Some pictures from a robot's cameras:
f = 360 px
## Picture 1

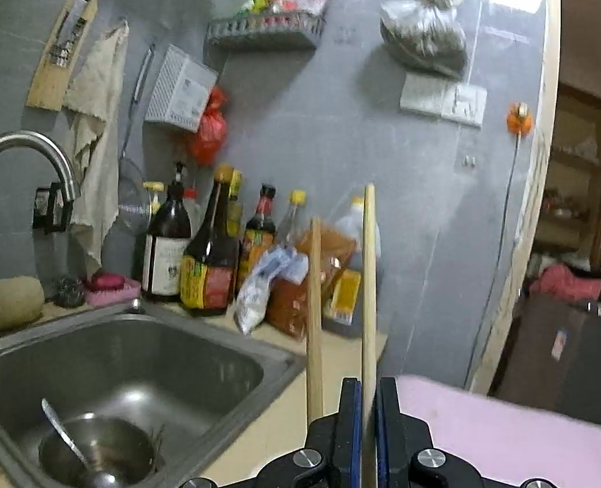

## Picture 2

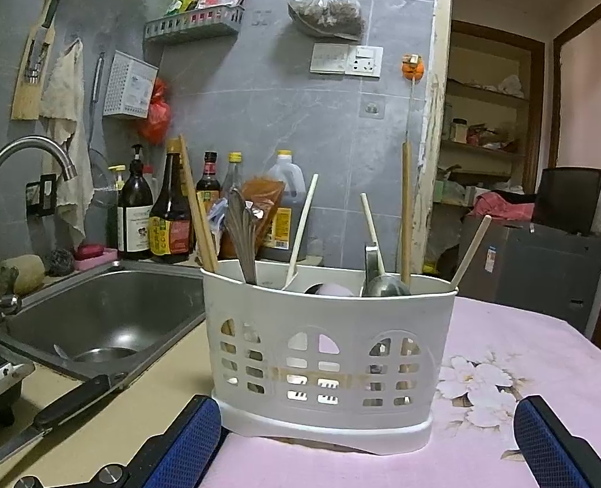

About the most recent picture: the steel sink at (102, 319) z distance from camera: 64.2 cm.
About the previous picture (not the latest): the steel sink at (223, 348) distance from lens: 51.7 cm.
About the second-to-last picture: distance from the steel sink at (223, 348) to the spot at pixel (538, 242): 184.0 cm.
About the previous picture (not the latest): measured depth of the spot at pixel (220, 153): 83.1 cm.
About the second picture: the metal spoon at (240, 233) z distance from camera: 21.1 cm.
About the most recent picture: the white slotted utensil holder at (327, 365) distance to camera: 22.5 cm.
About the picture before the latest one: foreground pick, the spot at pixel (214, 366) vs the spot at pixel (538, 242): The spot at pixel (214, 366).
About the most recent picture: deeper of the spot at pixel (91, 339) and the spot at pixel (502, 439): The spot at pixel (91, 339).
